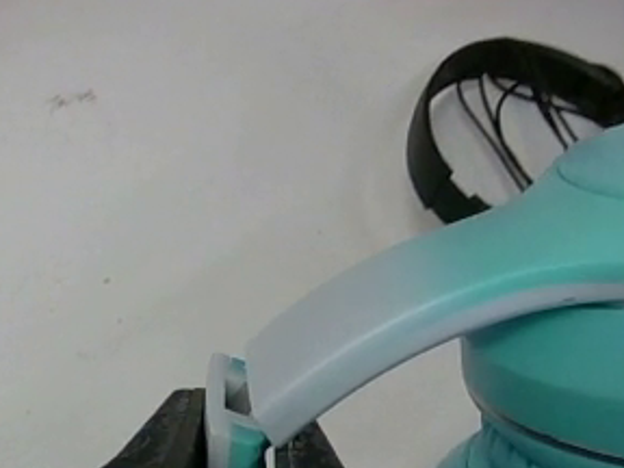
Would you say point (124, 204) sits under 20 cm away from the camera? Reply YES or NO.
NO
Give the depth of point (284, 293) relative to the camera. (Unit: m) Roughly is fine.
0.42 m
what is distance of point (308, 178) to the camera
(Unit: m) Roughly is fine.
0.46 m
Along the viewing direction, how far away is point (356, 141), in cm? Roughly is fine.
47 cm
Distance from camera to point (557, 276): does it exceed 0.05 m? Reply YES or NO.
YES
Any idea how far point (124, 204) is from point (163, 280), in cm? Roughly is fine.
5 cm
